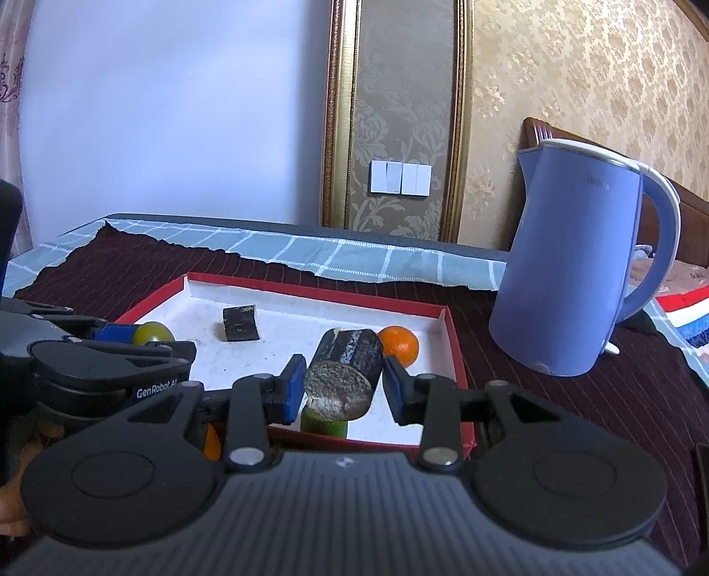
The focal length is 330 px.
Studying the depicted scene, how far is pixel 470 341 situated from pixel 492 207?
789 millimetres

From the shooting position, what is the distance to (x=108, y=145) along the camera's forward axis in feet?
2.793

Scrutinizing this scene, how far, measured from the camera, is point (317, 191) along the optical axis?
972 millimetres

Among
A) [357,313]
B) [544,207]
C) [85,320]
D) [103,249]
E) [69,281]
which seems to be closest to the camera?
[85,320]

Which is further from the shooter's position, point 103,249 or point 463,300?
point 103,249

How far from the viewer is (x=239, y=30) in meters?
0.751

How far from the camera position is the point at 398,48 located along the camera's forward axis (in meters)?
0.737

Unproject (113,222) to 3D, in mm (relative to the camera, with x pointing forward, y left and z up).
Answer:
(730, 621, 160)

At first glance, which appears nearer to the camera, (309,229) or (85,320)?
(85,320)

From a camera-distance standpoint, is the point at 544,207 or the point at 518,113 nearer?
the point at 544,207

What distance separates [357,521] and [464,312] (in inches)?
15.17

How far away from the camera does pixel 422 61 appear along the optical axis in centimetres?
75.4

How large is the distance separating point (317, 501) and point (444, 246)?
2.034ft

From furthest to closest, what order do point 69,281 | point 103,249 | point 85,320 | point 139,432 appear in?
point 103,249 → point 69,281 → point 85,320 → point 139,432

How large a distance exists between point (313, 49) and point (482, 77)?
516 millimetres

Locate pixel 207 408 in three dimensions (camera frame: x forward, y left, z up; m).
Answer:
(0.084, 0.039, -0.036)

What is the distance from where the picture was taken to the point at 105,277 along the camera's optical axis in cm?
43.2

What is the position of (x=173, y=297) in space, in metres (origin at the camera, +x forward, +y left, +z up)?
(0.355, 0.200, -0.020)

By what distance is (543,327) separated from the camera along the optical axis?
284 mm

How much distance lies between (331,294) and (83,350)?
271mm

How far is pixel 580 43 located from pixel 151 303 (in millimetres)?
1486

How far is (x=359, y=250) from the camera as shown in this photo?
1.896ft

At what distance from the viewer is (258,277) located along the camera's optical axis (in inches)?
18.07
